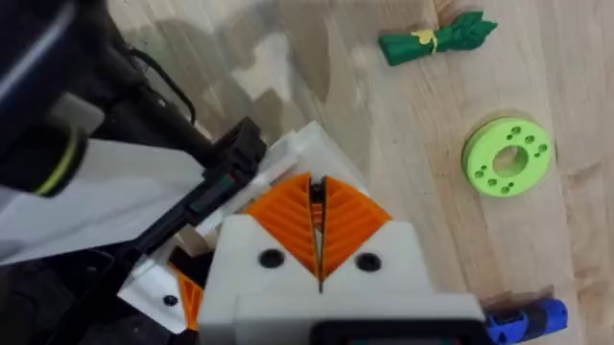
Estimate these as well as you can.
> Range to point 66,63? Answer in millimetres. A rough figure will do.
It's about 64 mm away.
> Could you work out the distance between point 515,290 and point 66,63? Answer in millimetres. A rough figure will do.
About 544 mm, straight-line.
> What's the distance to point 115,190 from the camera position? Answer in millimetres. A rough figure will do.
It's about 139 mm away.
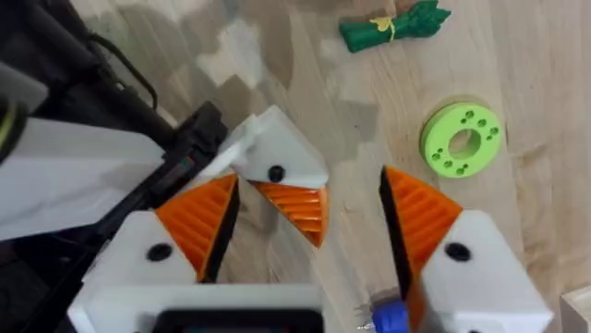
> Range to point 472,240? Answer in millimetres. A rough figure will do.
It's about 118 mm away.
> Could you work out the distance between point 564,178 and point 319,189? Answer in millimetres. A rough figure will do.
About 390 mm, straight-line.
> What's the distance to point 319,189 from the camera position? Answer in millimetres. A rough figure will do.
It's about 218 mm away.
